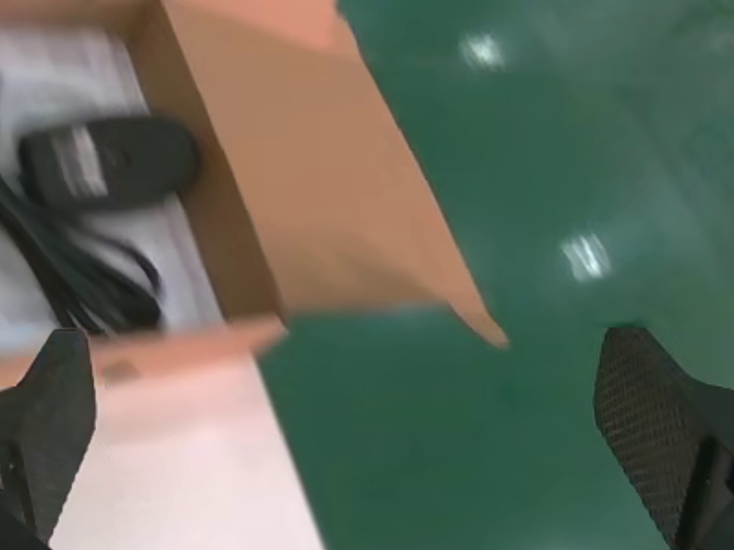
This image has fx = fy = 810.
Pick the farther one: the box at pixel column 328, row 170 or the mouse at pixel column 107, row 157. The box.
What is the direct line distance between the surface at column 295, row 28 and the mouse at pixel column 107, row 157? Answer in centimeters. 20.4 cm.
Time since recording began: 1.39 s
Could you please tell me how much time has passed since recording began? 1.39 s have passed since recording began.
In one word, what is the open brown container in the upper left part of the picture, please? Box
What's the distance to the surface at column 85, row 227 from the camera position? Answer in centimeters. 40.8 cm.
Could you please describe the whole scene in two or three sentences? An open cardboard box sits on a shiny green surface, holding a dark rounded object with a pale label and a bundle of black cable. A pale flat panel is at the lower left. Dark gripper fingers show at the lower left and lower right edges.
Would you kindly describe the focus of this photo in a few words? Blurry and soft overall
